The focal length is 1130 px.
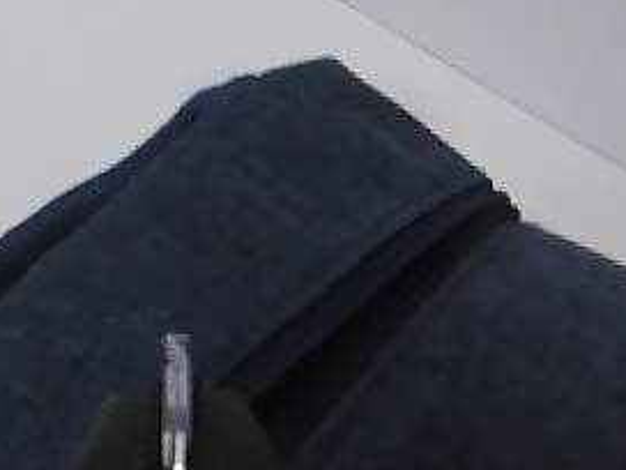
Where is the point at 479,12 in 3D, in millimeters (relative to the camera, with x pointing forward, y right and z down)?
(513, 73, -99)

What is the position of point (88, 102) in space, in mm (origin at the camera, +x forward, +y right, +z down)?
(476, -96, -57)

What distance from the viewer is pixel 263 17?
0.53 m

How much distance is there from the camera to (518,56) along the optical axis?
0.52 metres

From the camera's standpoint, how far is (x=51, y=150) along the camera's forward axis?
456 mm

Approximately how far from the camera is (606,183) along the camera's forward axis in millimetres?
521

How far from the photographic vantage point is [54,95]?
474 mm

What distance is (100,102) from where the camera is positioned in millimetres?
477

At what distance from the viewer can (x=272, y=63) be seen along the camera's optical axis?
0.52 metres

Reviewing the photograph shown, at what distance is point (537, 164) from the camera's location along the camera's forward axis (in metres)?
0.52

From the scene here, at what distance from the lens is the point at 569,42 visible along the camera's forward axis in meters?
0.50
